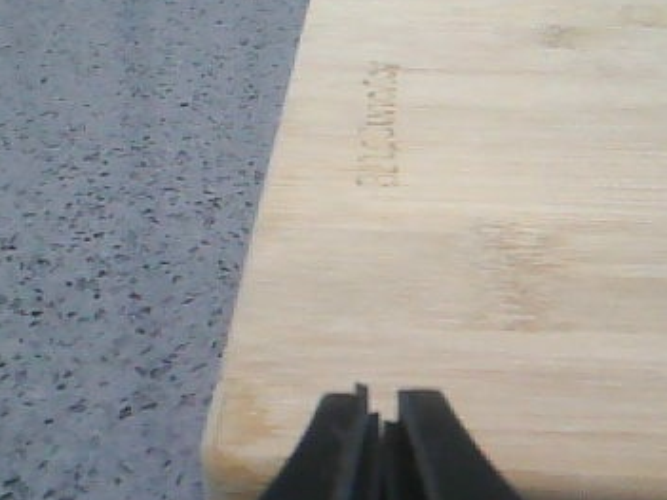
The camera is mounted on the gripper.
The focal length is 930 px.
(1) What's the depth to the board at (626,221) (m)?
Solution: 0.199 meters
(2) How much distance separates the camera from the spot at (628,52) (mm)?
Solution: 272 millimeters
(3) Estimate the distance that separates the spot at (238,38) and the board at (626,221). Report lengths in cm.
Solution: 16.9 centimeters
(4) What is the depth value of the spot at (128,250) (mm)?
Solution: 221 millimeters
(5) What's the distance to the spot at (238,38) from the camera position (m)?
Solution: 0.322 meters
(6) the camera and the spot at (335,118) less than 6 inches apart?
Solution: no
